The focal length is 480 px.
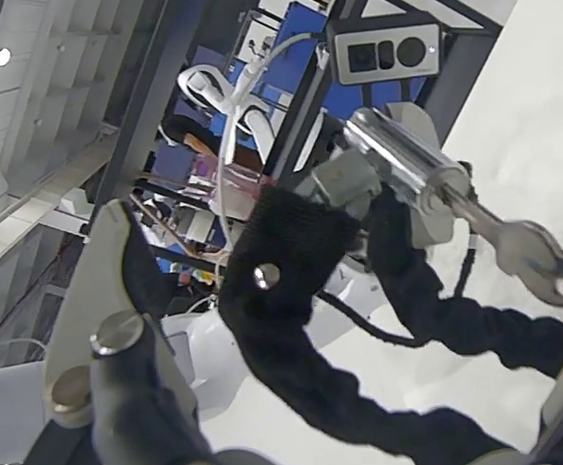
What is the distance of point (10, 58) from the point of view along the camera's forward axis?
5.984 m

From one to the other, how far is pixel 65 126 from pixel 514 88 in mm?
7534

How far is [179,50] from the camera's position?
113.4 centimetres

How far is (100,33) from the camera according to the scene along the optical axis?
22.728 ft

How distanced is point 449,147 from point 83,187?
723.0 centimetres

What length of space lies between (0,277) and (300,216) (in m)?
7.755

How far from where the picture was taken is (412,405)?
1.761 ft

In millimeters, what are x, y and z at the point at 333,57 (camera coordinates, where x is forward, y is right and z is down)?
(259, 26, -97)

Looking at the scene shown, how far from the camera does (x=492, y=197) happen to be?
0.504 metres

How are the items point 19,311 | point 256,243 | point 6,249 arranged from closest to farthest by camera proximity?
1. point 256,243
2. point 6,249
3. point 19,311

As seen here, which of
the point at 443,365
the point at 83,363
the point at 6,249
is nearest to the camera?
the point at 83,363

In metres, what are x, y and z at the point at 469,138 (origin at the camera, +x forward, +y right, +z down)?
(0.594, 0.245, -0.122)

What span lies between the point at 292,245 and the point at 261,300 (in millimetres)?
19

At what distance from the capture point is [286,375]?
0.156 meters

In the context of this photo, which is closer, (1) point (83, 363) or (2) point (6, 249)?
(1) point (83, 363)

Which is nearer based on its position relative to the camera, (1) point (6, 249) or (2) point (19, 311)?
(1) point (6, 249)

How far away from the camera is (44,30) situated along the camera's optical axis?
6263 millimetres

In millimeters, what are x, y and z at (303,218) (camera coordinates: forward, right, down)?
(149, 6, -4)

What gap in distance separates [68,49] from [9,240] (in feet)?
8.414

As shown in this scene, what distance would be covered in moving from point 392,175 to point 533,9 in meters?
0.550

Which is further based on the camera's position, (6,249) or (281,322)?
(6,249)

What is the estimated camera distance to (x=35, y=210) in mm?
6827

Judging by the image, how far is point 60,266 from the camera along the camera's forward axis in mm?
7368
